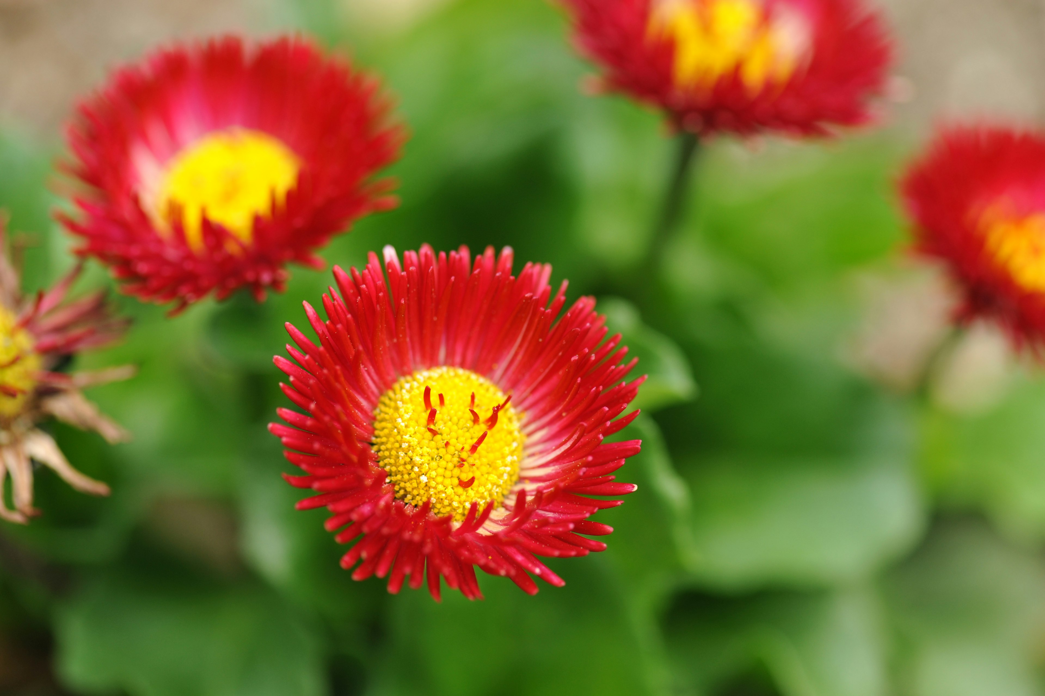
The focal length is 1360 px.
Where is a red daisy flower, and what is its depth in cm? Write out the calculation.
Location: (458, 419)
Opposite edges: (288, 324), (611, 529)
Size in pixels = sqrt((611 - 288)^2 + (529 - 324)^2) = 383 px
True size: about 3.4 cm
Depth = focal length * true size / size in pixels = 1360 * 3.4 / 383 = 12.1 cm
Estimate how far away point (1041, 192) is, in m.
0.18
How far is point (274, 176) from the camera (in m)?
0.15
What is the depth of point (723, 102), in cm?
15.4
